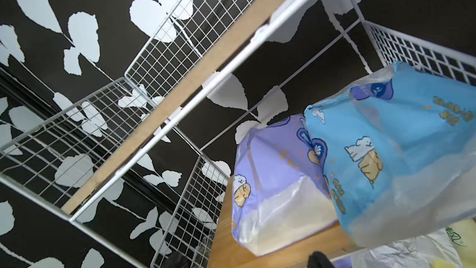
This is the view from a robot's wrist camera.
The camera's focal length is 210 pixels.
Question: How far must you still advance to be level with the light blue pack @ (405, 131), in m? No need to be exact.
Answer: Looks like 0.06 m.

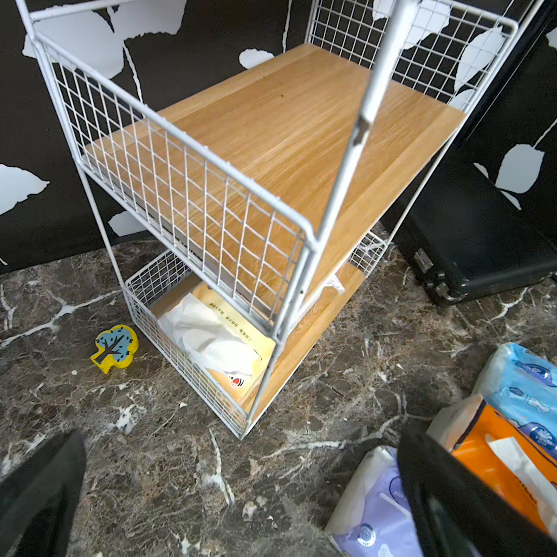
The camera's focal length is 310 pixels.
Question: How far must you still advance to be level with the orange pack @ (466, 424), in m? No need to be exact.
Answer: Looks like 0.16 m.

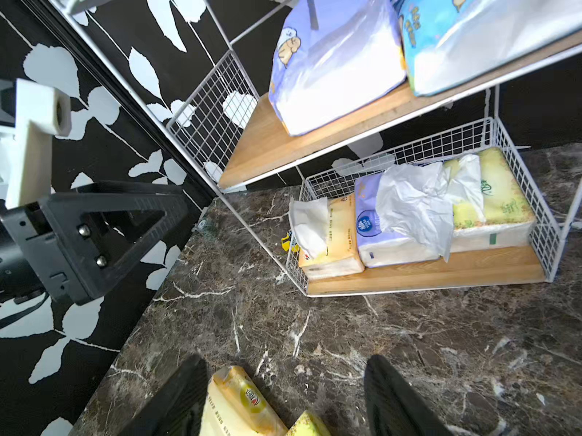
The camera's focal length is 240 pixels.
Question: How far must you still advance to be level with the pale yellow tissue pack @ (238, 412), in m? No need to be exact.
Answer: Looks like 0.12 m.

